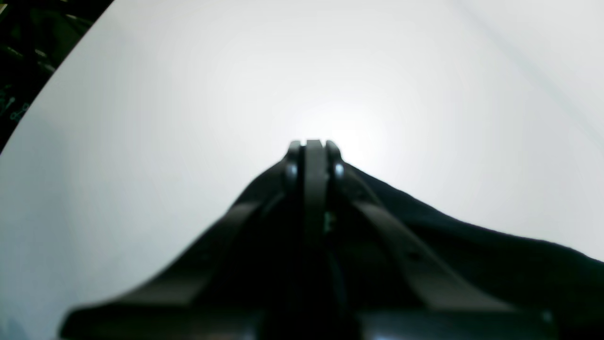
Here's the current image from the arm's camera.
In this image, the depth of the spot at (532, 129) is roughly 8.0 in.
Straight-line distance, the spot at (145, 178) to the spot at (488, 198): 10.0 in.
The spot at (61, 212) has a depth from the camera of 7.2 in.
Looking through the camera, the spot at (488, 198) is about 7.4 in away.
Looking through the camera, the spot at (145, 178) is about 7.5 in away.
Measured from the camera, the spot at (569, 165) is 7.6 in away.
Checking the spot at (313, 163) against the spot at (83, 140), the one with less depth is the spot at (313, 163).
